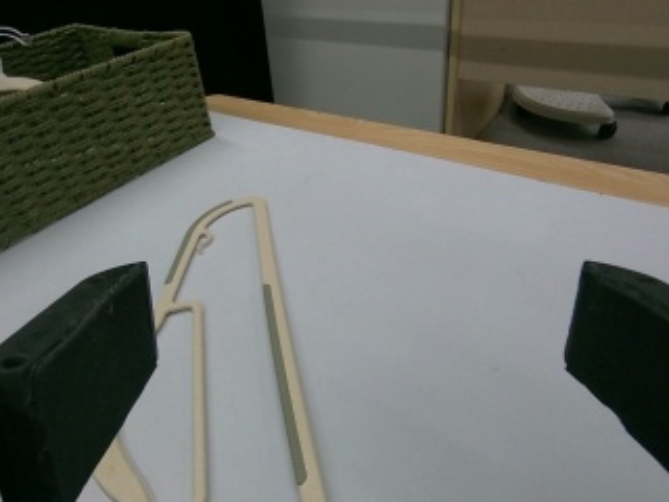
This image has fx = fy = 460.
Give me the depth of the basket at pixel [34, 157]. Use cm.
roughly 40.5 cm
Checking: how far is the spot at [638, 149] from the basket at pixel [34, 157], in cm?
roughly 185.3 cm
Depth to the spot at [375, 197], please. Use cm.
roughly 42.1 cm
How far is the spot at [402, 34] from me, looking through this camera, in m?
roughly 1.456 m
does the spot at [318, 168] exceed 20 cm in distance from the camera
yes
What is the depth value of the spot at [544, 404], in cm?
roughly 24.6 cm
